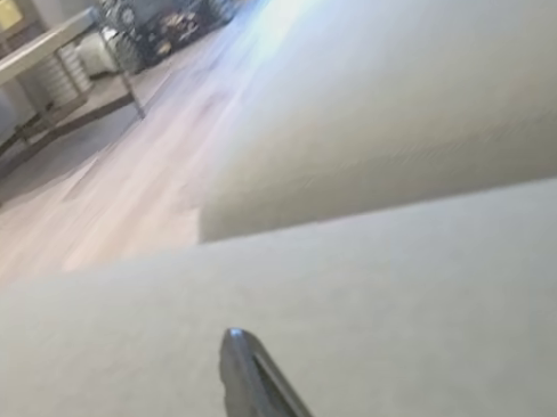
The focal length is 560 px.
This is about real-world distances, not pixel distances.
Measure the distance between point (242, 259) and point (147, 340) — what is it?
0.093m

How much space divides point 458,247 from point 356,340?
0.080 m

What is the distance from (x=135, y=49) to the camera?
3280mm

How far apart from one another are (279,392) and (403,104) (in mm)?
510

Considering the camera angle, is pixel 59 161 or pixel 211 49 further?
pixel 211 49

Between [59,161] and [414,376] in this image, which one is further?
[59,161]

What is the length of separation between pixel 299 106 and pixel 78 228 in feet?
3.754

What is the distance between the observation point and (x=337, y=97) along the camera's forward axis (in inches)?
24.84

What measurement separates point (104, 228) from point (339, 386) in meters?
1.379

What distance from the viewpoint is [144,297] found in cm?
39.5

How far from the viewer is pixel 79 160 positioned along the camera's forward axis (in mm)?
2275

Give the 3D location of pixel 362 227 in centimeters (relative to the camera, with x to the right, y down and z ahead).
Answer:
(5.0, 1.3, 38.7)

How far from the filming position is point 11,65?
2008 mm

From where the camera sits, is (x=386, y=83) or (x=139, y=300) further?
(x=386, y=83)

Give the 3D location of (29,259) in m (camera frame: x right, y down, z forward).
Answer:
(-0.725, 0.135, 1.572)

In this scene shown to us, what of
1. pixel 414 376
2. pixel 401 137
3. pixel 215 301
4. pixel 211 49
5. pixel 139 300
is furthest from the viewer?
pixel 211 49

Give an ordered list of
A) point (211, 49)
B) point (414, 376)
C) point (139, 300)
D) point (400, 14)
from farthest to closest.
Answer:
point (211, 49), point (400, 14), point (139, 300), point (414, 376)

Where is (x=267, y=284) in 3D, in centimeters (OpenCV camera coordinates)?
(-0.6, 4.6, 35.5)

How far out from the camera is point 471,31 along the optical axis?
629 millimetres

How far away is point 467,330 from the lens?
0.264 meters

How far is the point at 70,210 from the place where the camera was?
70.77 inches

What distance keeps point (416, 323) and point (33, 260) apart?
4.893ft

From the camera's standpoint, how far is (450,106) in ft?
1.806
